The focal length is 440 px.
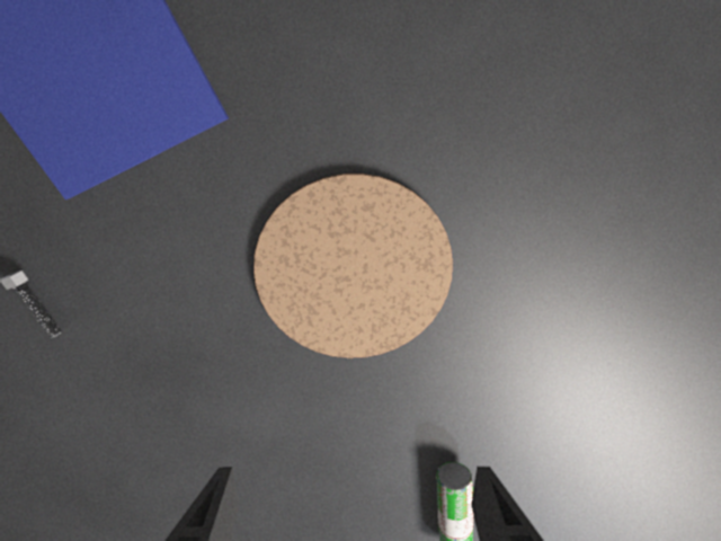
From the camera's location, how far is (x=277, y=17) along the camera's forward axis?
17.8 centimetres

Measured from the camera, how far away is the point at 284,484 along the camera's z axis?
0.28m

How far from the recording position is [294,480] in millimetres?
276

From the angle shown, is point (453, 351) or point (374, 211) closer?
point (374, 211)

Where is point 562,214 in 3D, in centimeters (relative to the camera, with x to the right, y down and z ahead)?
(9.9, -2.7, 21.5)

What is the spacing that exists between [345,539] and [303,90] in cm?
28.1

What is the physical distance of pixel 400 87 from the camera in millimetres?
190

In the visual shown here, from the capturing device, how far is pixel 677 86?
19.4 cm

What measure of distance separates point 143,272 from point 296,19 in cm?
13.7

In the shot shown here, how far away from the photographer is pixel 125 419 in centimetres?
25.3

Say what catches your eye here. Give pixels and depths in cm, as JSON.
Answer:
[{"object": "tile", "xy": [99, 86], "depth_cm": 18.2}, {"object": "coaster", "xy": [353, 265], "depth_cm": 21.7}, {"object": "battery", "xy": [454, 502], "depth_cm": 26.0}, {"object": "bolt", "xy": [30, 300], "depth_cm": 21.5}]

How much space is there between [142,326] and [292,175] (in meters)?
0.11

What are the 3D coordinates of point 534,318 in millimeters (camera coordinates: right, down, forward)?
(94, 26, 237)

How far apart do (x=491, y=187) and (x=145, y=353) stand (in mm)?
198

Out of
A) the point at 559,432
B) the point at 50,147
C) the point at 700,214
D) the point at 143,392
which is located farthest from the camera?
the point at 559,432

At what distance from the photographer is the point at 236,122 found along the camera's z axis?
0.19m

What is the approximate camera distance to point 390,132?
19.7cm

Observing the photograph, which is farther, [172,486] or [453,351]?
[172,486]
